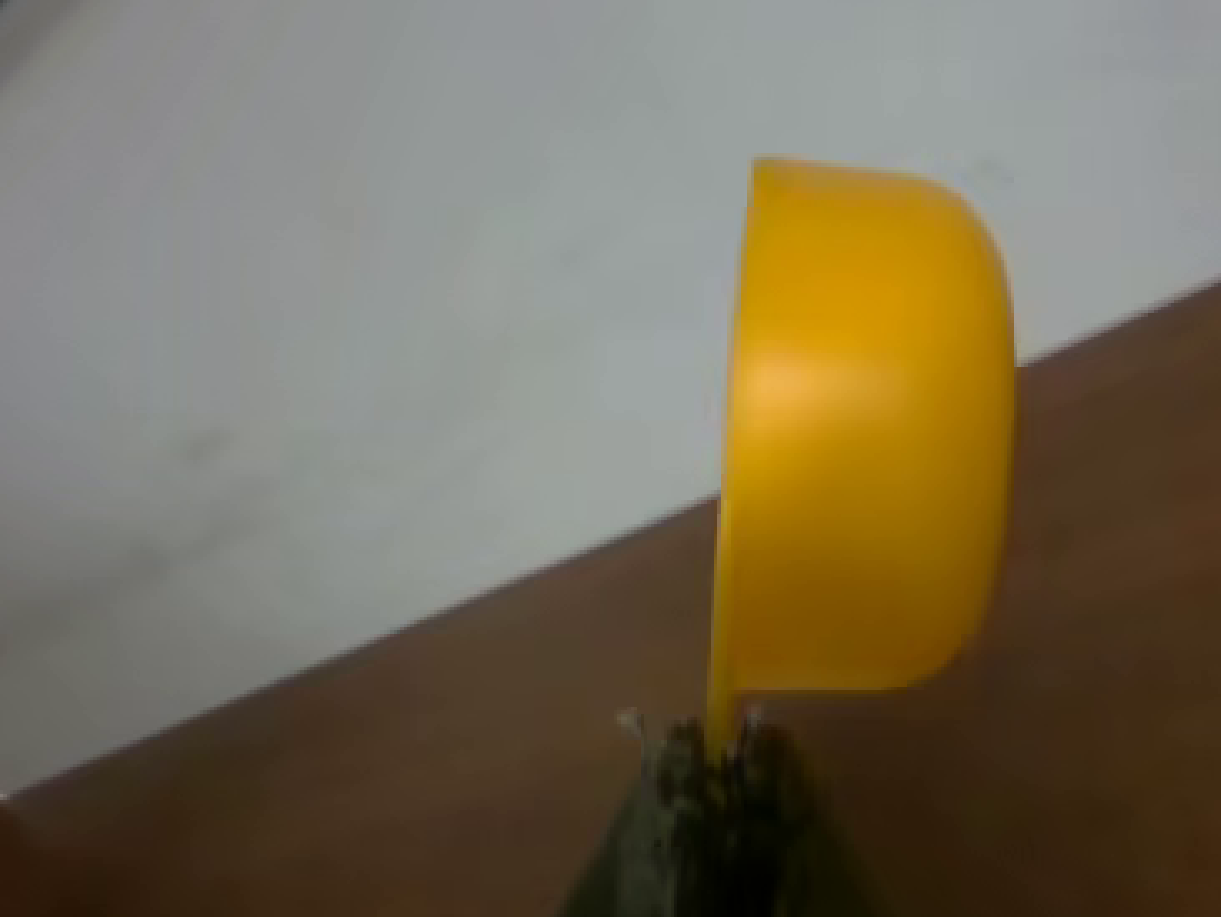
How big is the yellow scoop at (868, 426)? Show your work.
True span ≈ 5.0 cm
Edge pixels: (847, 689), (890, 174)
Apparent span = √((890 − 847)² + (689 − 174)²) = 517 px
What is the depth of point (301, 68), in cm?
46.6
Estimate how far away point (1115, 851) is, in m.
0.319
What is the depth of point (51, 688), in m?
0.791
